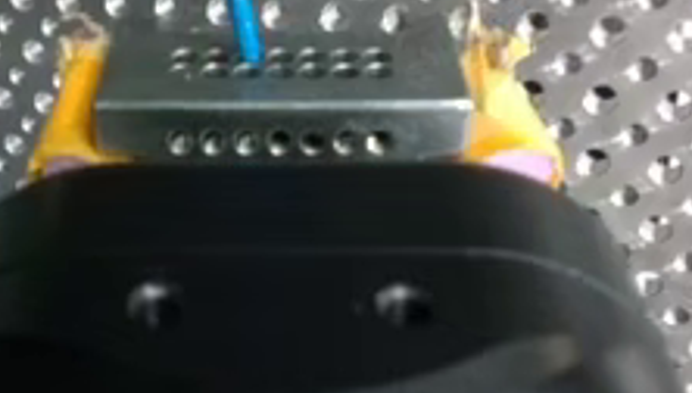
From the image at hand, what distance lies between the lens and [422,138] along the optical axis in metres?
0.122

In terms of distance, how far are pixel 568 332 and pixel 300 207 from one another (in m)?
0.026

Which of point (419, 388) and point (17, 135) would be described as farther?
point (17, 135)

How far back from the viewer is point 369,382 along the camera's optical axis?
6.9cm

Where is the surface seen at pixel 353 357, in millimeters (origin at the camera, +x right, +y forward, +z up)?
(1, 71, -12)

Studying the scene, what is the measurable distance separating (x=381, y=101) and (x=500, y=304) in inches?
1.85

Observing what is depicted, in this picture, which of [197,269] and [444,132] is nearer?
[197,269]

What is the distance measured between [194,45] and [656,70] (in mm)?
183

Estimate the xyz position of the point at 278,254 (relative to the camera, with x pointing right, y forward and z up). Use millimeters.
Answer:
(-6, 81, -5)

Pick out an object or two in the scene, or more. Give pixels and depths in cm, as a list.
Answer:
- grey perforated connector [272,116]: 11.8 cm

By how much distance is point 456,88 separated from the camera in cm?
12.2

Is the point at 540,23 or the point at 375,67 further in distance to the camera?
the point at 540,23

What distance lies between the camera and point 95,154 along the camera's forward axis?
118mm

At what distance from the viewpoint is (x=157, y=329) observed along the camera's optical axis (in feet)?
0.238

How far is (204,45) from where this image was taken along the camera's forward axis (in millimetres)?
129

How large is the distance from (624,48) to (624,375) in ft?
0.696

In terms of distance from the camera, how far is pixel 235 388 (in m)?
0.068

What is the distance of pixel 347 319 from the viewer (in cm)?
7.5
